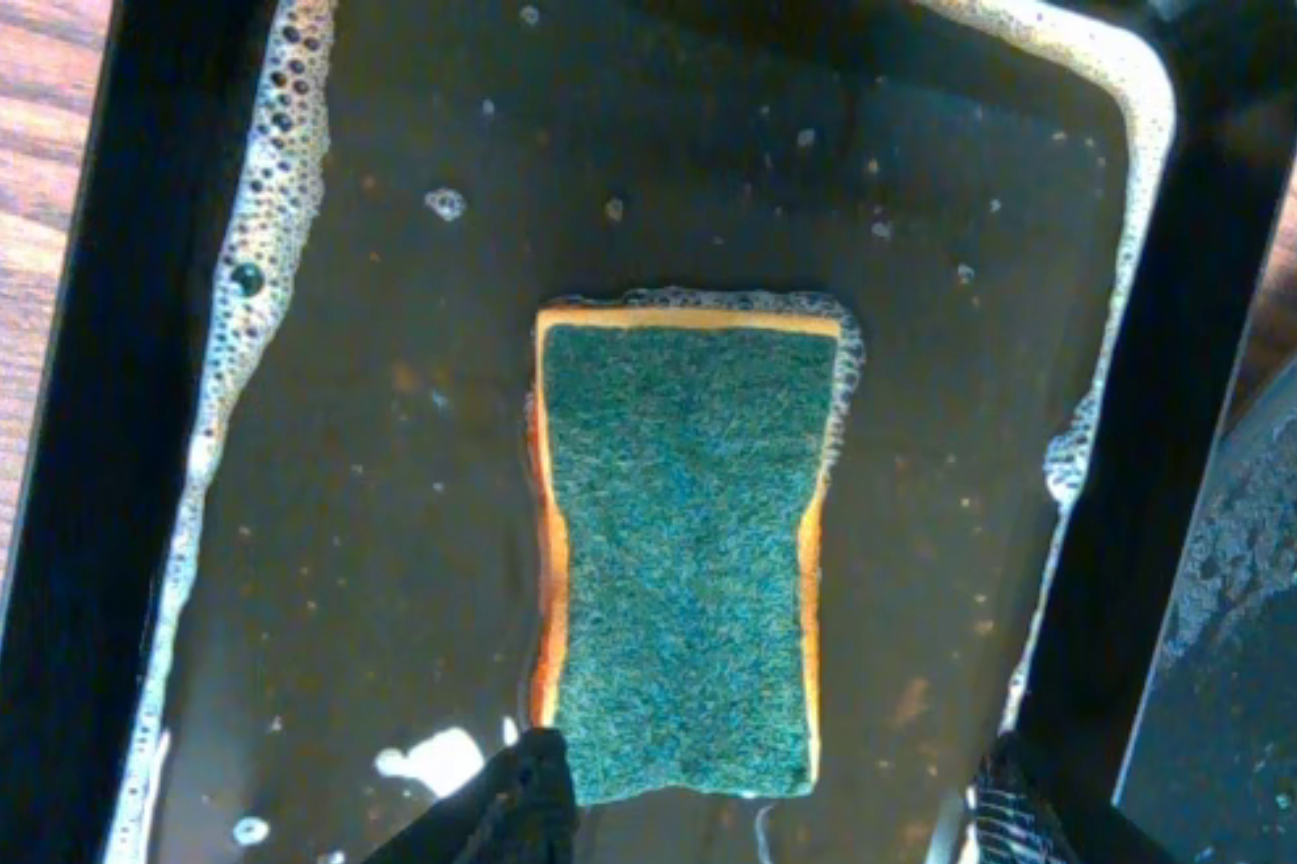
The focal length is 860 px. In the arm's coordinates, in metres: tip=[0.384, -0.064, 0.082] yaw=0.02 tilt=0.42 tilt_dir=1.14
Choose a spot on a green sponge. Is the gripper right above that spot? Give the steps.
Green sponge: pixel (697, 382)
Where the gripper would land: (707, 640)
Error right in the image ≈ -0.002 m
Error up in the image ≈ 0.045 m
Image right, in the arm's axes = (cos(yaw), sin(yaw)) = (cos(0.02), sin(0.02)) = (1.000, 0.020)
Image up, in the arm's axes = (-sin(yaw), cos(yaw)) = (-0.020, 1.000)
Move = error right × image right + error up × image up = -0.002 × (1.000, 0.020) + 0.045 × (-0.020, 1.000) = (-0.003, 0.045) m
Goal = tip + move = (0.384, -0.064) + (-0.003, 0.045) = (0.381, -0.019) m
Distance to move = √((-0.003)² + 0.045²) = 0.045 m
Lined up (within 0.02 m)? 0.045 ≥ 0.02, so no
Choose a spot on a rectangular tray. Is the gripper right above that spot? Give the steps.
Rectangular tray: pixel (1232, 48)
Where the gripper would land: (707, 640)
Error right in the image ≈ 0.099 m
Error up in the image ≈ 0.109 m
Image right, in the arm's axes = (cos(yaw), sin(yaw)) = (cos(0.02), sin(0.02)) = (1.000, 0.020)
Image up, in the arm's axes = (-sin(yaw), cos(yaw)) = (-0.020, 1.000)
Move = error right × image right + error up × image up = 0.099 × (1.000, 0.020) + 0.109 × (-0.020, 1.000) = (0.097, 0.111) m
Goal = tip + move = (0.384, -0.064) + (0.097, 0.111) = (0.481, 0.047) m
Distance to move = √(0.097² + 0.111²) = 0.147 m
Lined up (within 0.02 m)? 0.147 ≥ 0.02, so no
